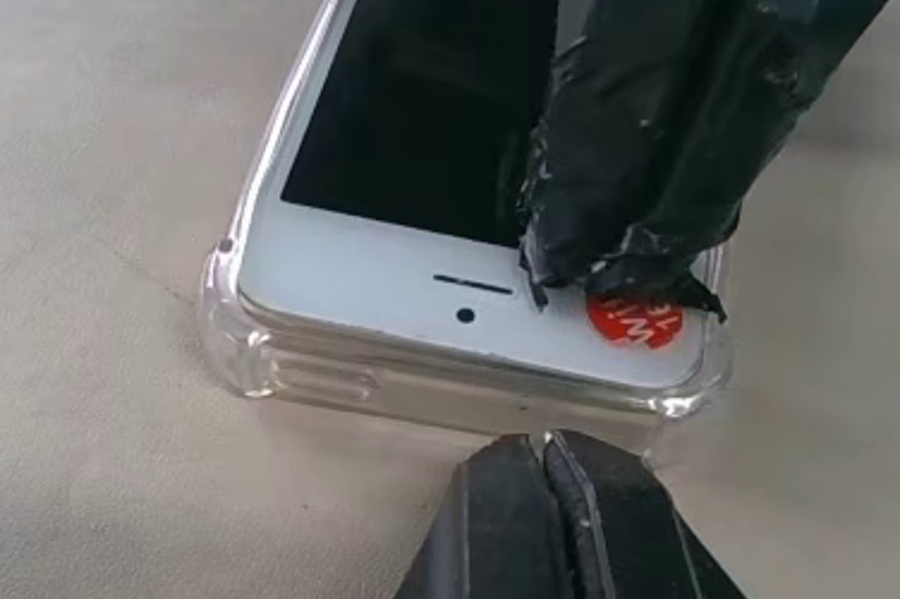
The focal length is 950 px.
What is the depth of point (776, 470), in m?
0.10
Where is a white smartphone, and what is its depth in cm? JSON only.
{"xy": [369, 228], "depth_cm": 11.4}
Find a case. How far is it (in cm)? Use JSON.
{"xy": [264, 355], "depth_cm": 10.7}
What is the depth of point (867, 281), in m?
0.12
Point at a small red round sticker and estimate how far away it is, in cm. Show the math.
Pixel: (625, 319)
Opposite edges: (593, 320), (681, 327)
Size in the image = sqrt((681 - 593)^2 + (327 - 320)^2) = 88 px
Real size ≈ 1.0 cm
Depth = focal length * real size / size in the image = 950 * 1.0 / 88 = 10.8 cm
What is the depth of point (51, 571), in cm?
9.3
